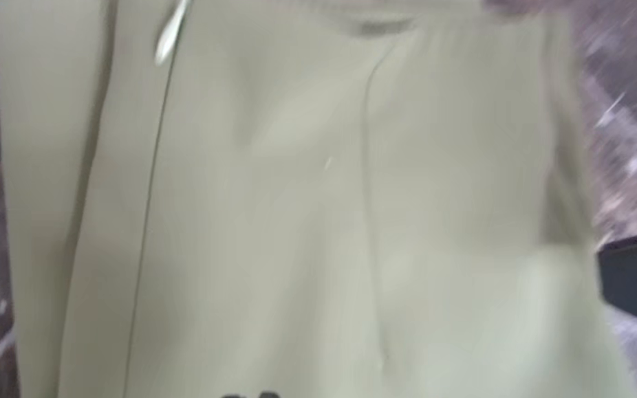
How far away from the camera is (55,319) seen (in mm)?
129

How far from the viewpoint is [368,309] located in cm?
15.8

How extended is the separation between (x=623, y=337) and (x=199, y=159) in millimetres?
217

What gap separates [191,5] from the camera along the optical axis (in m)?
0.148

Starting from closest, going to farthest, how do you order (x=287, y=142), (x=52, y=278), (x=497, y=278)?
(x=52, y=278)
(x=287, y=142)
(x=497, y=278)

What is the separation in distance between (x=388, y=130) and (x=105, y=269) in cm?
10.7

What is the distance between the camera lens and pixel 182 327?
13.7cm

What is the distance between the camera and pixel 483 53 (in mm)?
201

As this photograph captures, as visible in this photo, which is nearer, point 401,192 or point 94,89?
point 94,89

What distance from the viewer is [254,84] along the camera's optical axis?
152 millimetres

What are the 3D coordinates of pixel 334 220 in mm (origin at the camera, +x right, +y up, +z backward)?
(4, -6, -158)

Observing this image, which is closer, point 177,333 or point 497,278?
point 177,333

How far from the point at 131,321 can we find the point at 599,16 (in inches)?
10.75

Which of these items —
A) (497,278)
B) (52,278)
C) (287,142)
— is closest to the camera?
(52,278)

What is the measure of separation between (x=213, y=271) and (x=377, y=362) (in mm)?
59

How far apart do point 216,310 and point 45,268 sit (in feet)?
0.173

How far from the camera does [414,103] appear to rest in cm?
18.1

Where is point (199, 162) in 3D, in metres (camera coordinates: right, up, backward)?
(-0.038, 0.011, -0.142)

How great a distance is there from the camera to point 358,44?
0.572ft

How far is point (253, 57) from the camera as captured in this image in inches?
6.02

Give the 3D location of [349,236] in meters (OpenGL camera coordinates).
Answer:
(0.009, -0.011, -0.159)
